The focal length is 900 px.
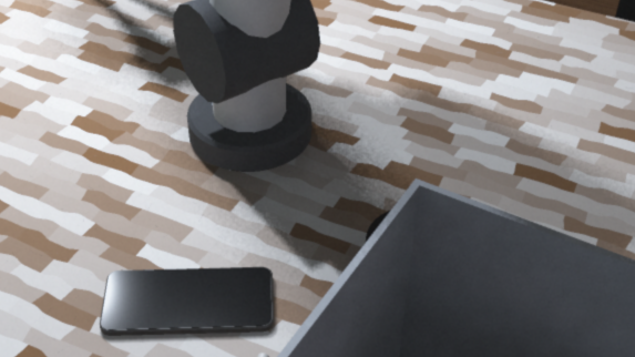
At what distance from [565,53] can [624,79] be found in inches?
3.24

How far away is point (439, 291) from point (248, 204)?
1.014 feet

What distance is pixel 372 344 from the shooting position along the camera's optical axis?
0.680m

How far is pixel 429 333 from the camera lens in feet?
2.390

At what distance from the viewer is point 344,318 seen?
59.5 cm

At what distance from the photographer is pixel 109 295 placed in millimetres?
838

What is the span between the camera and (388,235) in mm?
617

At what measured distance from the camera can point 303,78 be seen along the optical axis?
44.31 inches

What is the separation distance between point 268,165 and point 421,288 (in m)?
0.326

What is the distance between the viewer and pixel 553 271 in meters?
0.623

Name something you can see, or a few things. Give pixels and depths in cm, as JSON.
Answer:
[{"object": "phone", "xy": [187, 302], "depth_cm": 83.4}]

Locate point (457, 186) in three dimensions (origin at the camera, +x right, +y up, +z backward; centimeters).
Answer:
(14.9, -0.9, -97.5)

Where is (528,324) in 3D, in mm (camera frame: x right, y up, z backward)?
(153, -106, -665)

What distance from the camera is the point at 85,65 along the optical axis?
1.141m
